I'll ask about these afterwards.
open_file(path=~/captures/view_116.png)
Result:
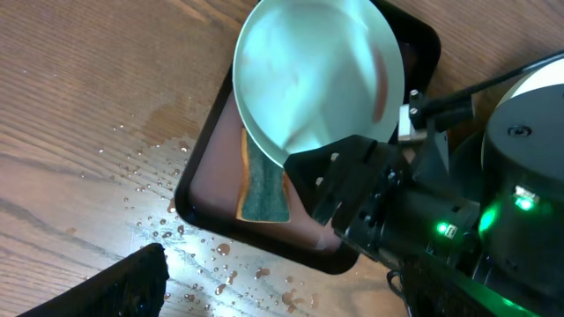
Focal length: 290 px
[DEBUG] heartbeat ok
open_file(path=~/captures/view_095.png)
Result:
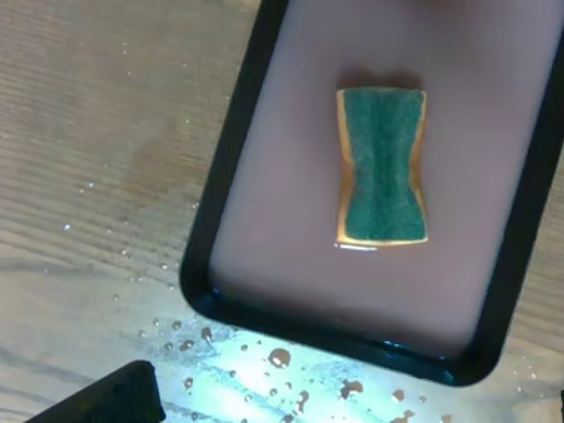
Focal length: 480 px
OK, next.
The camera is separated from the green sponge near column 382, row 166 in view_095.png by 0.275 m.
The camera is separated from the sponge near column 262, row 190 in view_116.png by 0.286 m.
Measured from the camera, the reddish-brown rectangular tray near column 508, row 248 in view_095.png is 0.291 m away.
